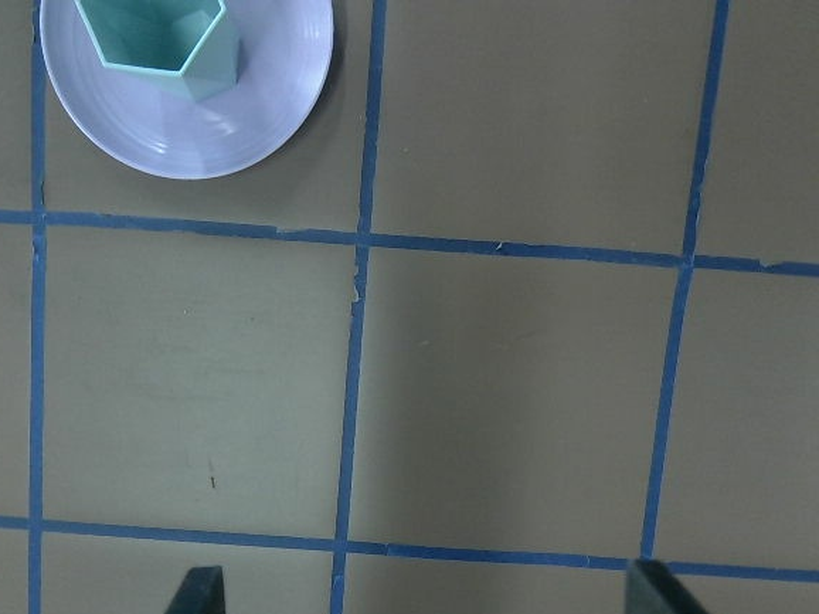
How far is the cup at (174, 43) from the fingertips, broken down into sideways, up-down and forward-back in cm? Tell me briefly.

Travel 15.4 cm left, 23.5 cm up and 33.6 cm forward.

